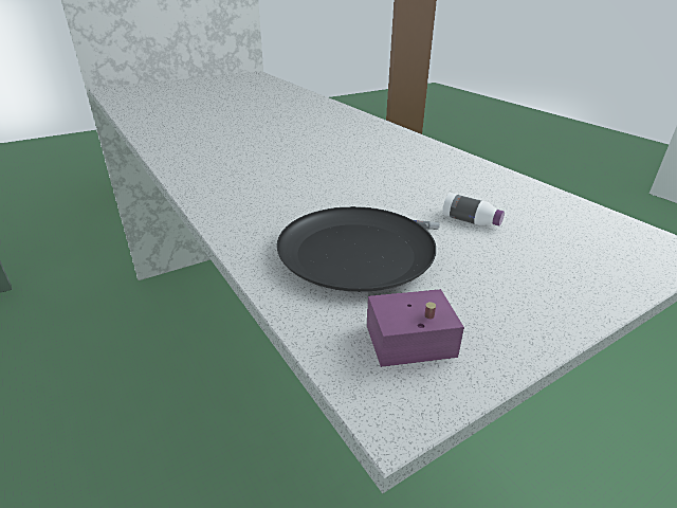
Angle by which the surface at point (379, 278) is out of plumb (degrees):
89 deg
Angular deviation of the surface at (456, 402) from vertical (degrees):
90 deg
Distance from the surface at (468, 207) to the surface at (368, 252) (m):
0.224 m
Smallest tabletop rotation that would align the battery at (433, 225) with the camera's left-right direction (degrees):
12 deg
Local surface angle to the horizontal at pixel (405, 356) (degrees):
90 deg
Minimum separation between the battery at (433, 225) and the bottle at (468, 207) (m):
0.038 m
